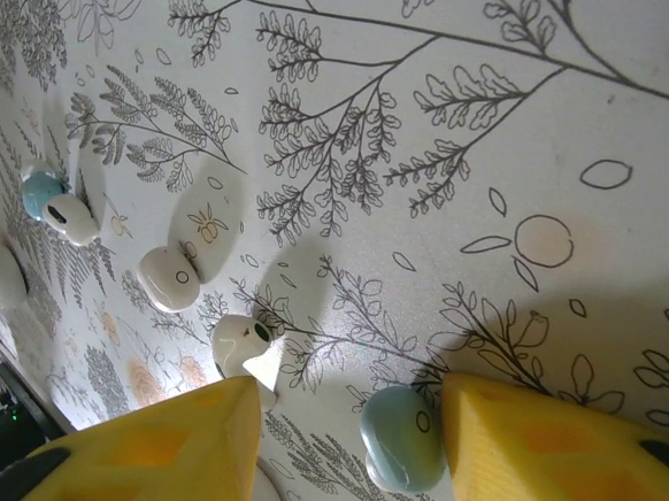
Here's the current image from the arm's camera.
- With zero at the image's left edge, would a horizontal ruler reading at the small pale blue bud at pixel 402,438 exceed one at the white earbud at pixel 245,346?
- yes
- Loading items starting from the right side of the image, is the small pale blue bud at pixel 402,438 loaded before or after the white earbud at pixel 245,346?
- before
